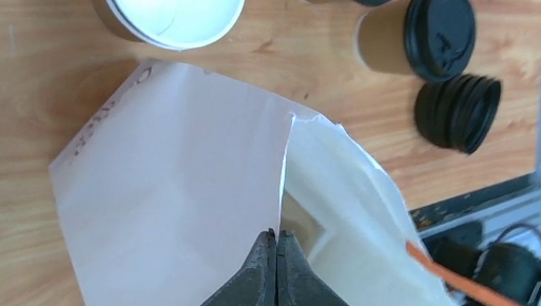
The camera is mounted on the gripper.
(1) How much deeper does pixel (460,91) sit in the image than pixel (150,54)? Report lengths in m. Reply in plain English.
Solution: Roughly 0.135 m.
(2) What's the range from the camera to pixel (467,225)? Report lengths in m. Reply in plain English.
Solution: 0.645 m, roughly.
(3) How far into the scene is pixel (469,264), counting from the camera? Report lengths in m. Reply in plain English.
Solution: 0.549 m.
